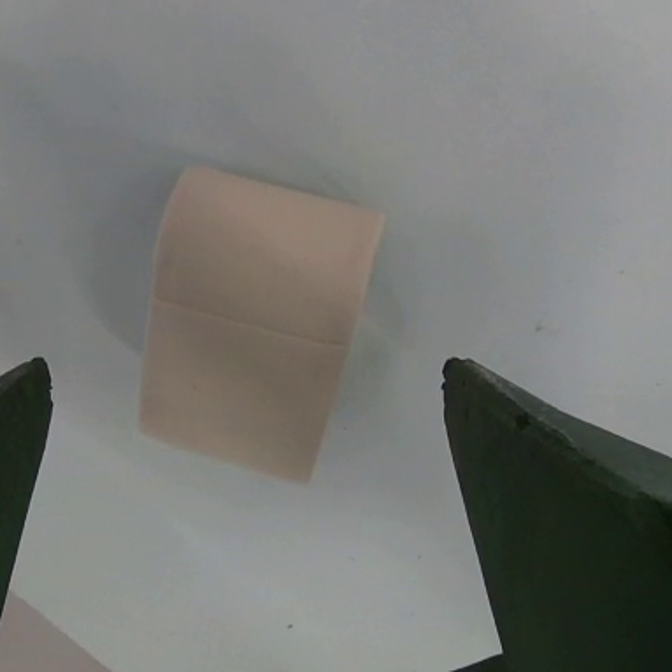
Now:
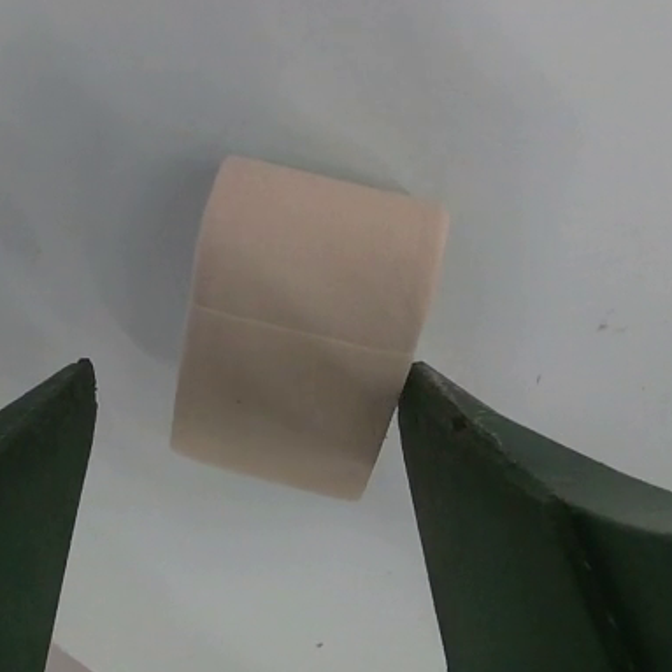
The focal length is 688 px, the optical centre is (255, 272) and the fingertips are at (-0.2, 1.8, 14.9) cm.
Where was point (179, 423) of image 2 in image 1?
[145, 406]
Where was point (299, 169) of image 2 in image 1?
[255, 178]
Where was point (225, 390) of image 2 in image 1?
[184, 376]
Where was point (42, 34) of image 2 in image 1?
[30, 55]
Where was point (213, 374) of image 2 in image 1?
[173, 362]
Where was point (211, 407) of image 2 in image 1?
[172, 393]
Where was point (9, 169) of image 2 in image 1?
out of view
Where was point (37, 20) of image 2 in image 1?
[26, 42]
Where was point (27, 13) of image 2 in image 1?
[17, 36]
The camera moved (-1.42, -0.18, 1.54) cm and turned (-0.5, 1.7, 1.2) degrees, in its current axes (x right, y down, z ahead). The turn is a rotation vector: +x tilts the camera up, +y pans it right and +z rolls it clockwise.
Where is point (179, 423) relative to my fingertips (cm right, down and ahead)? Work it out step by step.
In image 1: (145, 406)
Lens distortion: small
Corrected for the turn = (145, 406) rotated by (0.5, -1.7, -1.2) degrees = (127, 403)
Parallax in x = 127 − 179 = -52 px
Pixels from centre = 127 − 255 = -128 px
Depth = (focal length × move right − pixels from centre × move ahead) ÷ parallax = (688 × (-1.42) − (-128) × 1.54) ÷ (-52) = (-976.96 − (-197.12)) ÷ (-52) = -779.84 ÷ (-52) = 15.0 cm
Right of the camera = (x − centre x) × depth ÷ focal length = (179 − 255) × 15.0 ÷ 688 = -1.7 cm
Down from the camera = (y − centre y) × depth ÷ focal length = (423 − 272) × 15.0 ÷ 688 = 3.3 cm
From the fingertips = (right, down, depth) − fingertips = (-1.7, 3.3, 15.0) − (-0.2, 1.8, 14.9) = (-1.5, 1.5, 0.1) cm
Between the fingers? maybe
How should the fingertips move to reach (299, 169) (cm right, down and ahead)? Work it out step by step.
In image 1: (255, 178)
Lens distortion: small
Corrected for the turn = (255, 178) rotated by (0.5, -1.7, -1.2) degrees = (233, 172)
Parallax in x = 233 − 299 = -66 px
Pixels from centre = 233 − 255 = -22 px
Depth = (focal length × move right − pixels from centre × move ahead) ÷ parallax = (688 × (-1.42) − (-22) × 1.54) ÷ (-66) = (-976.96 − (-33.88)) ÷ (-66) = -943.08 ÷ (-66) = 14.3 cm
Right of the camera = (x − centre x) × depth ÷ focal length = (299 − 255) × 14.3 ÷ 688 = 0.9 cm
Down from the camera = (y − centre y) × depth ÷ focal length = (169 − 272) × 14.3 ÷ 688 = -2.1 cm
From the fingertips = (right, down, depth) − fingertips = (0.9, -2.1, 14.3) − (-0.2, 1.8, 14.9) = (1.1, -3.9, -0.6) cm
Between the fingers? no
